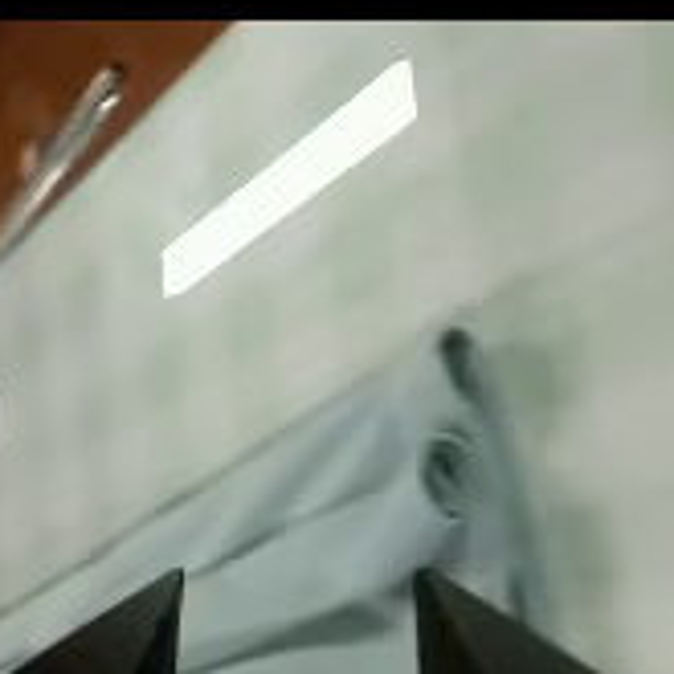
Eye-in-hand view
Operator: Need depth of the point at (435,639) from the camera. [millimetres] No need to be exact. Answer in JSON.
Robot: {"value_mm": 174}
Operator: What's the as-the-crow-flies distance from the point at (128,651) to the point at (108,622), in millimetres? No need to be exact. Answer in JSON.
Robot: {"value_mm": 14}
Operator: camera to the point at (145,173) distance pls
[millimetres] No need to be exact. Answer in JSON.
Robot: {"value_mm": 574}
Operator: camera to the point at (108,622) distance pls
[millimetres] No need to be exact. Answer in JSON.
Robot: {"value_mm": 157}
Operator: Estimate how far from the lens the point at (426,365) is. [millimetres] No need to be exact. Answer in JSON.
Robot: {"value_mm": 400}
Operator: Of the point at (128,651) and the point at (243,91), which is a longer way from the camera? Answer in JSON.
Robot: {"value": "point at (243,91)"}
